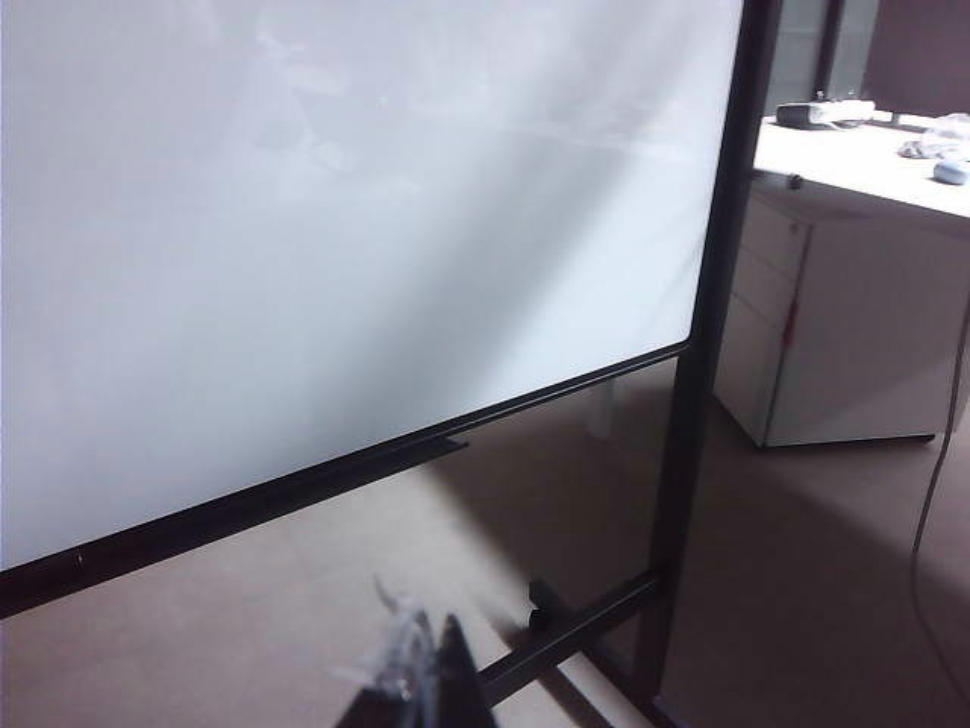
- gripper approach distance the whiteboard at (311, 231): 14.8 inches
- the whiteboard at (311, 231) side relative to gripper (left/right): left
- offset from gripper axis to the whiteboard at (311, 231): left: 4.6 inches, down: 2.5 inches
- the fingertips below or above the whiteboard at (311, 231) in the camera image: below
